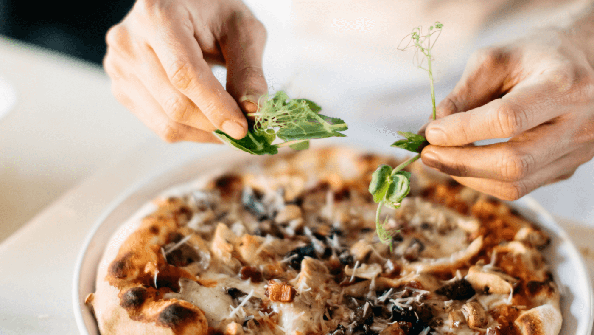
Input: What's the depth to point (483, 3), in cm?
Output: I'd estimate 47.1 cm.
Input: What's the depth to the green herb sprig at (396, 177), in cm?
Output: I'd estimate 33.3 cm.
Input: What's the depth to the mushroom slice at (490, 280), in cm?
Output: I'd estimate 37.1 cm.
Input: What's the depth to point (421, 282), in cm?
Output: I'd estimate 37.0 cm.
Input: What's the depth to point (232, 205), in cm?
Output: I'd estimate 44.0 cm.
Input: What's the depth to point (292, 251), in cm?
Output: I'd estimate 39.5 cm.
